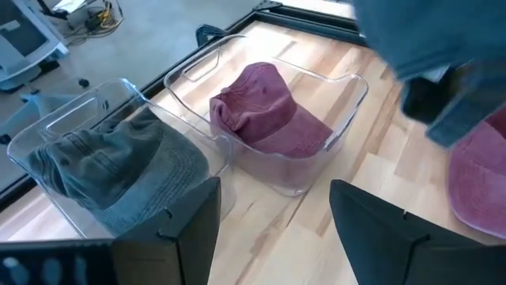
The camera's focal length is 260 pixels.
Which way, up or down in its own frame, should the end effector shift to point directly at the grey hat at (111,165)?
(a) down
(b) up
a

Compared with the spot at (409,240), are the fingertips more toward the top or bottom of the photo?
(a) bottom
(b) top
b

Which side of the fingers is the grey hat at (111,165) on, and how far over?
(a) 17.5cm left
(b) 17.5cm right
a

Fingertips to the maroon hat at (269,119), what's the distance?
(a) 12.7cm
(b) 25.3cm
b

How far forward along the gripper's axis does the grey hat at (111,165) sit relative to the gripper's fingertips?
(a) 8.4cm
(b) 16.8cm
b

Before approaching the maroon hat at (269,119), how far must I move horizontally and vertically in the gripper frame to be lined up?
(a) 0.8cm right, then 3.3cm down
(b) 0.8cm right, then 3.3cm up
a

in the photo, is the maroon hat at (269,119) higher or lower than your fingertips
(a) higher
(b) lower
a

